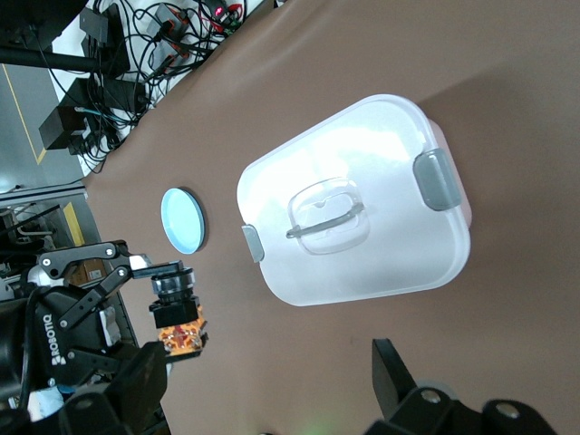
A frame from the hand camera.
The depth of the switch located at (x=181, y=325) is thirty centimetres.
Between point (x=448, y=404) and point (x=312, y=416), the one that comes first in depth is point (x=448, y=404).
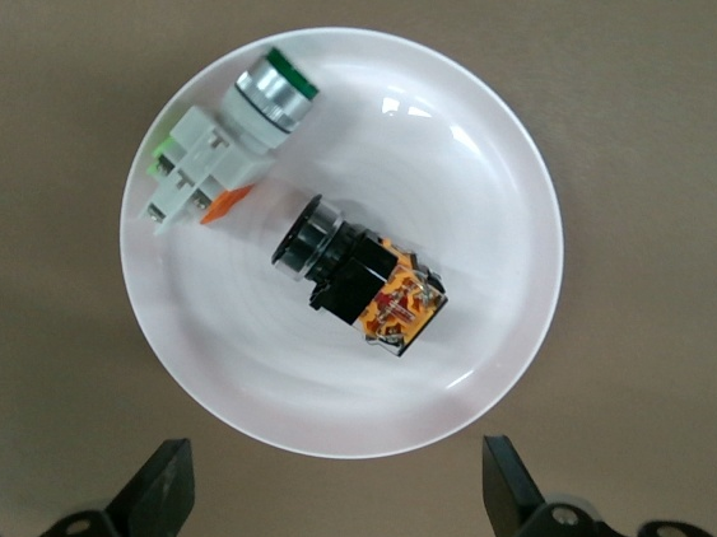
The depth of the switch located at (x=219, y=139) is eighteen centimetres.
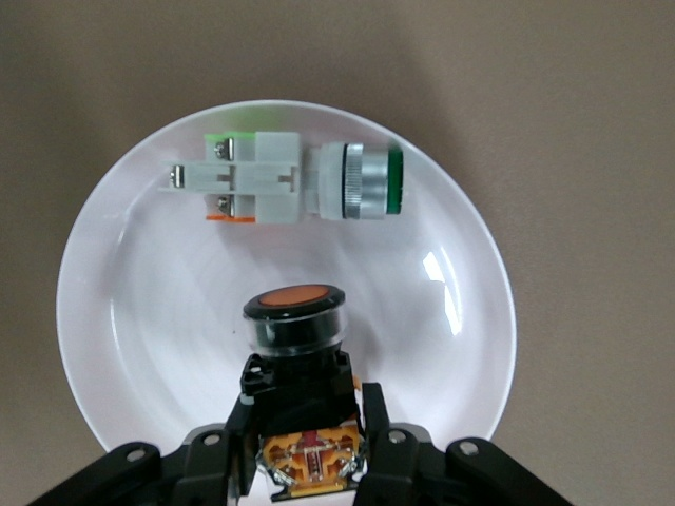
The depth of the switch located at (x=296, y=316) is thirteen centimetres.
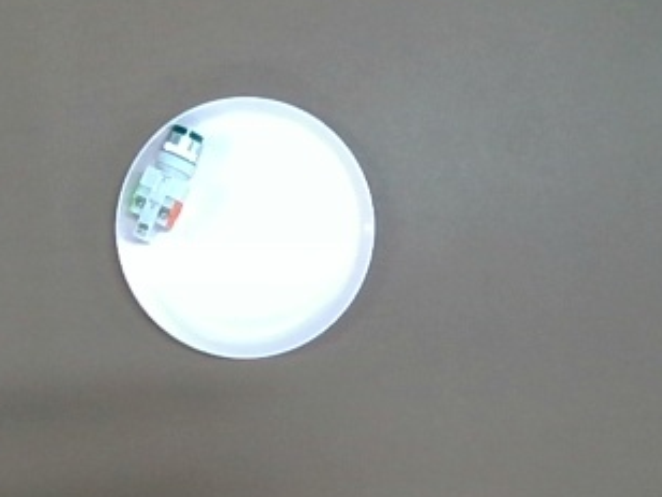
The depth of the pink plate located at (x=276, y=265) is sixty-one centimetres.
